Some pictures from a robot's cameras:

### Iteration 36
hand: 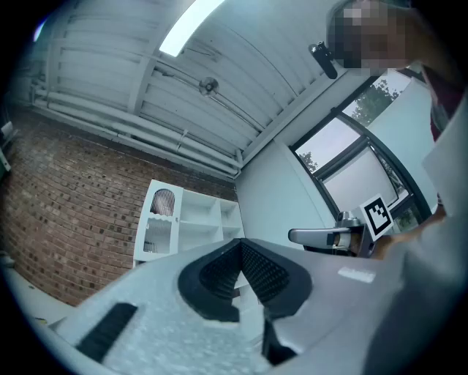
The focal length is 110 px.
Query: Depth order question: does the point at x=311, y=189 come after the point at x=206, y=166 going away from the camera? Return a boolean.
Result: false

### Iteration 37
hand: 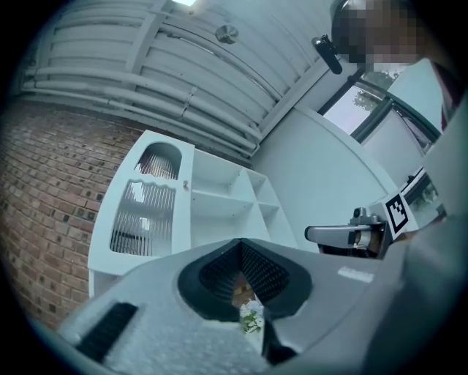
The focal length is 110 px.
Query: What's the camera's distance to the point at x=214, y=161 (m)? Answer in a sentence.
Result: Along the camera's viewing axis, the point at x=214, y=161 is 0.75m out.

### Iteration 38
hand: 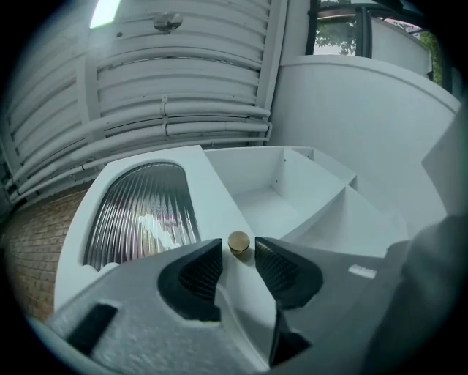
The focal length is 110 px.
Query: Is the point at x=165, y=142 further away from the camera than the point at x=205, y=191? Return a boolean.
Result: true
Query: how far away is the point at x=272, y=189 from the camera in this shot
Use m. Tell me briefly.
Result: The depth of the point at x=272, y=189 is 0.61m.
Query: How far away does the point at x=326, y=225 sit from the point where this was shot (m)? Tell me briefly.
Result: The depth of the point at x=326, y=225 is 0.36m.
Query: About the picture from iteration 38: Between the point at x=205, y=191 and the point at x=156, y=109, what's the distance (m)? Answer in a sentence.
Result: distance from the point at x=205, y=191 to the point at x=156, y=109 is roughly 0.84m
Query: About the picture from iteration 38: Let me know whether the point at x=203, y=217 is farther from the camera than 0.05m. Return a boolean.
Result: true
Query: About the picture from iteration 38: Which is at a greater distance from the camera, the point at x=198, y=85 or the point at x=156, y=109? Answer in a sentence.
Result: Comparing the point at x=198, y=85 with the point at x=156, y=109, the object at greater depth is the point at x=198, y=85.
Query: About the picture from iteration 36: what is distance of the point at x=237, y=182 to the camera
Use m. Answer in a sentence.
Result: The z-distance from the camera to the point at x=237, y=182 is 2.08m.
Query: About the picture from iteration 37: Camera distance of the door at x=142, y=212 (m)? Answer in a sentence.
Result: Seen from the camera, the door at x=142, y=212 lies at a depth of 0.45m.
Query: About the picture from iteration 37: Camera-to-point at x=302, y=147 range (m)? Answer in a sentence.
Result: The photo places the point at x=302, y=147 at a depth of 1.09m.
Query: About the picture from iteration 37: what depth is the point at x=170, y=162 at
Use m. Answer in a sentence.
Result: Along the camera's viewing axis, the point at x=170, y=162 is 0.48m out.
